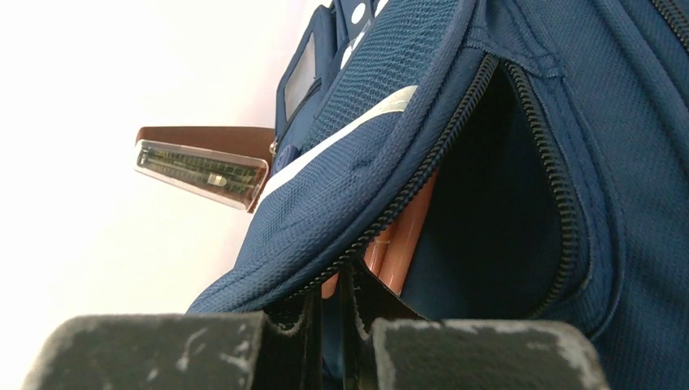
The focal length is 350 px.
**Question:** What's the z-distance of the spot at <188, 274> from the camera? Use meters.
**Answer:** 0.631 meters

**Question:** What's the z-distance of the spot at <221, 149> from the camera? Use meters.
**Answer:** 0.403 meters

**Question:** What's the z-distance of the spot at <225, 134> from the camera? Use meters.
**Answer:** 0.420 meters

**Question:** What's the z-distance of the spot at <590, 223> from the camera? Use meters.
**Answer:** 0.106 meters

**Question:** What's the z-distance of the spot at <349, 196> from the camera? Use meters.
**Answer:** 0.084 meters

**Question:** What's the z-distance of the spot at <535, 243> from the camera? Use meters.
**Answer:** 0.122 meters

